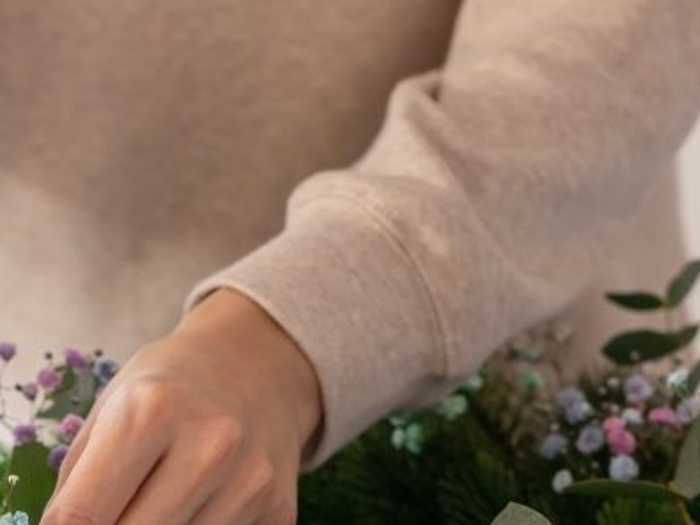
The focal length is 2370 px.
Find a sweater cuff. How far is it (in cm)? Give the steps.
Location: (346, 313)
Endpoints: (293, 217), (403, 405)
Span in the image = √((403 - 293)² + (405 - 217)²) = 218 px
Real span ≈ 8.7 cm
Distance = focal length · real span / span in the image = 2370 · 8.7 / 218 = 94.6 cm
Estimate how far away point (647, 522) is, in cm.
92.9
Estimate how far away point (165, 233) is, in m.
1.23
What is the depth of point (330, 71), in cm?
119.4
